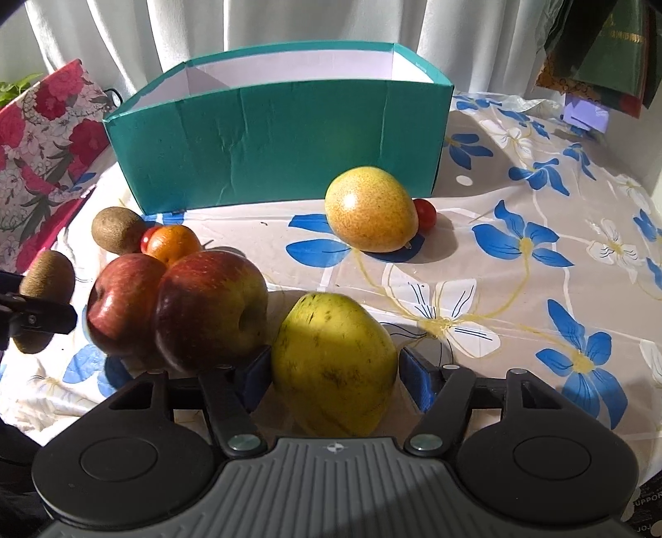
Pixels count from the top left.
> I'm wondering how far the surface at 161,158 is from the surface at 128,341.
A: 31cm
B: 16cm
B
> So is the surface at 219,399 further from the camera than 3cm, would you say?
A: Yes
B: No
A
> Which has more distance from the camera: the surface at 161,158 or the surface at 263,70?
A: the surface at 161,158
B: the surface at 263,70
B
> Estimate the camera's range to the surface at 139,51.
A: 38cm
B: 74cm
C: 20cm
A
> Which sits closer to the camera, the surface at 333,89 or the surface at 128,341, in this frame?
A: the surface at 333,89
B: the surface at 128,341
B
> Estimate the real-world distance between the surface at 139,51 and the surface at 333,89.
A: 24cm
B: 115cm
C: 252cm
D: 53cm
D
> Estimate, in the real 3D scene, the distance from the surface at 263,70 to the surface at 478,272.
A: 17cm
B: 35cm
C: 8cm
B
